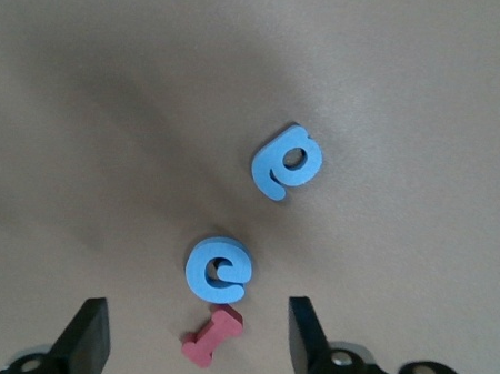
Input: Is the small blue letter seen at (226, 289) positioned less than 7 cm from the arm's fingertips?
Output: Yes.
